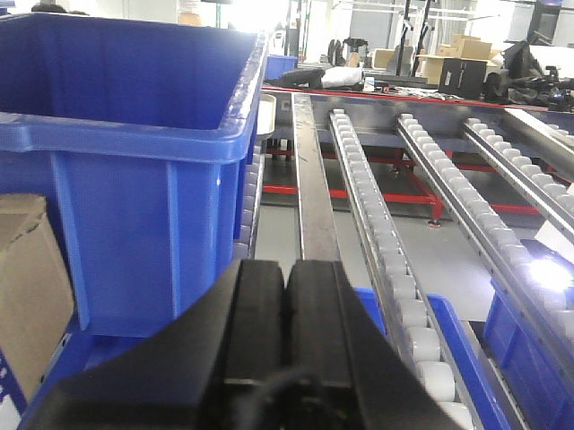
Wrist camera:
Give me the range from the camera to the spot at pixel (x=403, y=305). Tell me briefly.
Roughly 432 mm from the viewpoint.

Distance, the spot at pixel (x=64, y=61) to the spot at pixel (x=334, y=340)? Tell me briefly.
694 mm

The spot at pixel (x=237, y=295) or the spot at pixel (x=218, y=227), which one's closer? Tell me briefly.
Should be the spot at pixel (x=237, y=295).

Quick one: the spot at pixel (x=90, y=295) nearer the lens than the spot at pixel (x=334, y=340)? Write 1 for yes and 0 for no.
0

